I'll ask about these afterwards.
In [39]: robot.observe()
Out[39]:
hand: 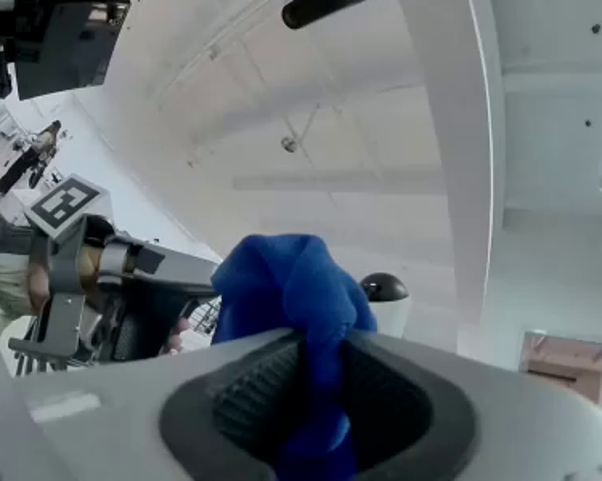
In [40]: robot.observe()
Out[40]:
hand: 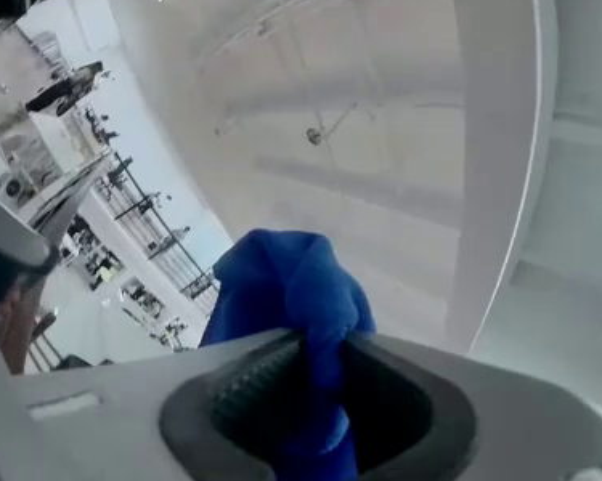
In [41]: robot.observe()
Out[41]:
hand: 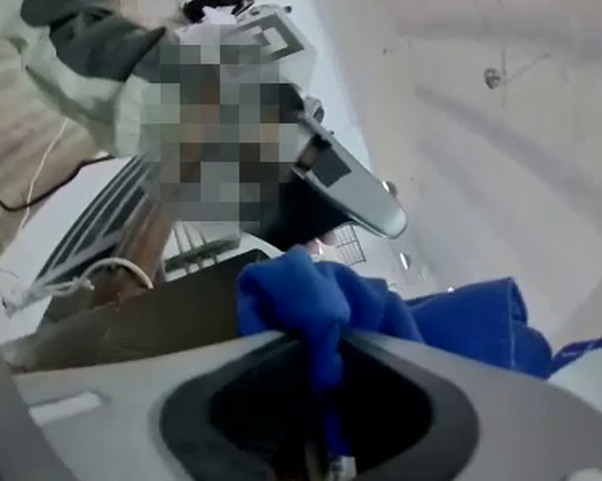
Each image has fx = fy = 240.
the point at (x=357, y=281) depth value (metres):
0.1
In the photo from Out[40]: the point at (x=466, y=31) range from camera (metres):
0.4
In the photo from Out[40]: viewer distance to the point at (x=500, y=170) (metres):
0.6
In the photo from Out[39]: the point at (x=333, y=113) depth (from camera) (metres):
2.5
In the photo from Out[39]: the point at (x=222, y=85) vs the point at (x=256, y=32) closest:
point at (x=256, y=32)
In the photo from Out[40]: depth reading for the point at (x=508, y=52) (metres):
0.4
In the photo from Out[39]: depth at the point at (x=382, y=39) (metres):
1.6
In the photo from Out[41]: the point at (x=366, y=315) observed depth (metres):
0.1
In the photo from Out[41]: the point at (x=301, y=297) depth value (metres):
0.1
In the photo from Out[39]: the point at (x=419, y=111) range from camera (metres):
2.0
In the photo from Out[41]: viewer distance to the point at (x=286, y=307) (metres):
0.1
